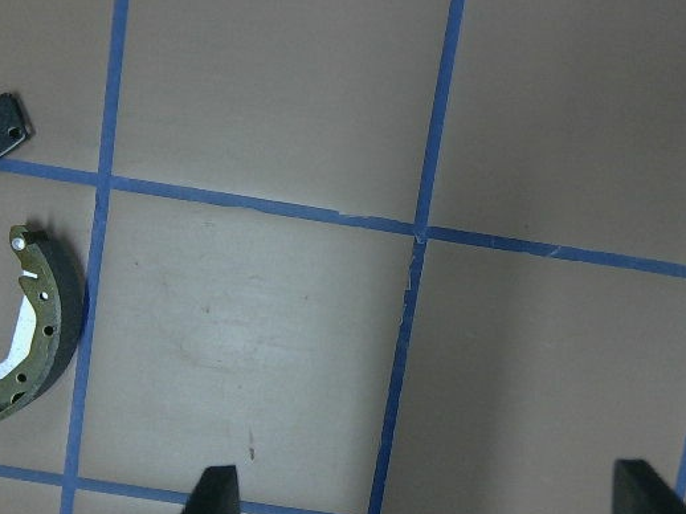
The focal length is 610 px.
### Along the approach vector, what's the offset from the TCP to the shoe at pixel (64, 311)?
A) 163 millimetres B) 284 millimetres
B) 284 millimetres

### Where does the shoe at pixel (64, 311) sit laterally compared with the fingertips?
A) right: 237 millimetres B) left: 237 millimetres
B) left: 237 millimetres

